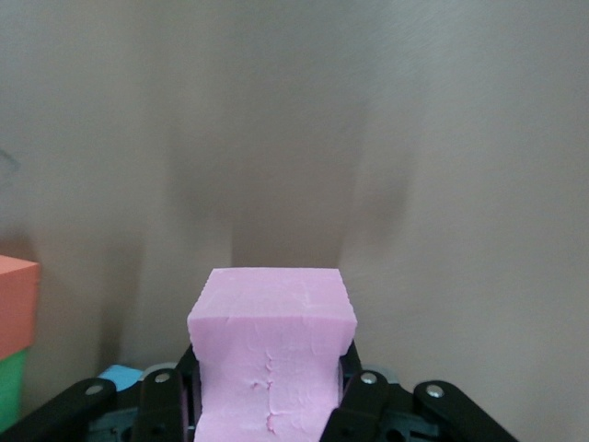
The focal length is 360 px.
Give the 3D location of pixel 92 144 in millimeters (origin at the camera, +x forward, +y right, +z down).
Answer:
(230, -133, -53)

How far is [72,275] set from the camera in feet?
0.788

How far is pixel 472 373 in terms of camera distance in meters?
0.219

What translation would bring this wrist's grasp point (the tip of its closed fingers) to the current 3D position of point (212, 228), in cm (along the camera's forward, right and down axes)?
(6.3, -4.4, -6.0)

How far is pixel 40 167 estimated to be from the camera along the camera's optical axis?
236 millimetres

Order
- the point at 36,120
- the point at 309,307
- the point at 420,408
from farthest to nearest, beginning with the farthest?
the point at 36,120
the point at 309,307
the point at 420,408

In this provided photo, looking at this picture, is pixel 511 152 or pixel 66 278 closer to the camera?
pixel 511 152

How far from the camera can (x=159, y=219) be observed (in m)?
0.230

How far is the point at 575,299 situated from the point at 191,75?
26.6 cm

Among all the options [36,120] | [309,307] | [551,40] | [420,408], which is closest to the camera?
[420,408]

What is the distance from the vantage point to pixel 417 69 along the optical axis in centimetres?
20.5

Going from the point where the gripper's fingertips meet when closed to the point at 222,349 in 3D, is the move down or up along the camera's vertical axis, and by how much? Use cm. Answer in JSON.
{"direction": "up", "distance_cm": 1.8}

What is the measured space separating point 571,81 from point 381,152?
0.110 meters

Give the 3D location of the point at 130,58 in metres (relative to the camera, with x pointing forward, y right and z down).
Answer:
(0.222, -0.105, -0.105)

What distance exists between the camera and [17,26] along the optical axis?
0.227 meters

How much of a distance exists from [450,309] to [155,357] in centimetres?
19.3

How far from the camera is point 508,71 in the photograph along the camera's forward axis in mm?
200

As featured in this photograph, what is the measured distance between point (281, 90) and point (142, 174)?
0.103m

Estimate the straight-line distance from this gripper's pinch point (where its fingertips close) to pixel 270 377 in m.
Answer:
0.036

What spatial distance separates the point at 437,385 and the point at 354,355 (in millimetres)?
33

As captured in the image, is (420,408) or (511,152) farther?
(511,152)

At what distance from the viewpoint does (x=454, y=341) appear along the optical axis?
218mm

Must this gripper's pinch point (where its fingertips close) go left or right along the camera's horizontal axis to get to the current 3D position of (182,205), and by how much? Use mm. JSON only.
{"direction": "left", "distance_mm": 63}

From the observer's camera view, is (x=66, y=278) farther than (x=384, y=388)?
Yes

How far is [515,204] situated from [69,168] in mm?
280

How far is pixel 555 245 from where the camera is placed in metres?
0.206

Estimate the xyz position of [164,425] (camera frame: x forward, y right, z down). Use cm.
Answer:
(8.6, -3.2, 4.9)
